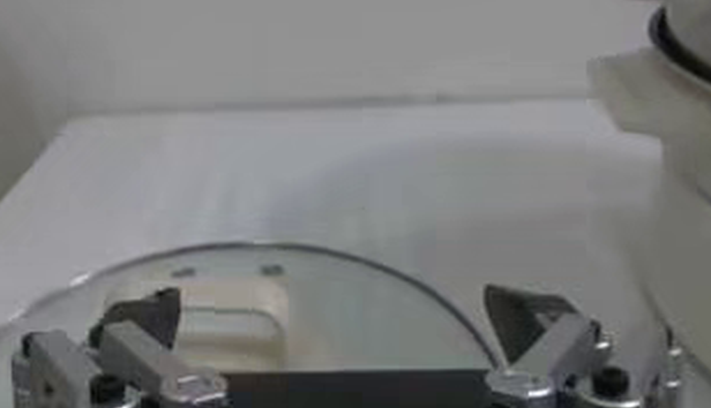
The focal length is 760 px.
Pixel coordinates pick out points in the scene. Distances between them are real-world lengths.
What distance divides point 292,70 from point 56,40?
22.2 centimetres

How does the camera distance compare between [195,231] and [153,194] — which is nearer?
[195,231]

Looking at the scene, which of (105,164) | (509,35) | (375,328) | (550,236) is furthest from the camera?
(509,35)

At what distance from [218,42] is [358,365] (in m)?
0.39

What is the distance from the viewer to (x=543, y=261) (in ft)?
1.56

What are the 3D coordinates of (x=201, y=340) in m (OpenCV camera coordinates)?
(-0.071, 0.062, 0.352)

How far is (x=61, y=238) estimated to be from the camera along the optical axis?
513 millimetres

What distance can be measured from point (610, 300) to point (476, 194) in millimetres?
138

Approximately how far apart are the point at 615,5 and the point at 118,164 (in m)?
0.45

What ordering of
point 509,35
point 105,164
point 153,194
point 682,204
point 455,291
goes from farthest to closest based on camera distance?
point 509,35 > point 105,164 > point 153,194 > point 455,291 > point 682,204

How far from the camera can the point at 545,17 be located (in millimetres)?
671

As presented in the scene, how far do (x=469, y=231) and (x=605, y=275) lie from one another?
8.9 cm

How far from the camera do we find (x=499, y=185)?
1.840 feet

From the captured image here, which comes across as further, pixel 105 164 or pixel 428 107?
pixel 428 107

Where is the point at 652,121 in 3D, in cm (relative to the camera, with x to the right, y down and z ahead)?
(12.6, -3.6, 33.1)

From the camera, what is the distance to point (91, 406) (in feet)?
0.49

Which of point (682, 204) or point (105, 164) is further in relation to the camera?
point (105, 164)

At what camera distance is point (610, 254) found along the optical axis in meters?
0.48

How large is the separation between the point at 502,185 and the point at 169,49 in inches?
12.95

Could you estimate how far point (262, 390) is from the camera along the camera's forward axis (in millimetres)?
168

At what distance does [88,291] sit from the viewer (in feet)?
1.49

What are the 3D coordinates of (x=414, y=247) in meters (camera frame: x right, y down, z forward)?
(0.036, 0.027, 0.494)

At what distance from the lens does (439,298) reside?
0.43 meters
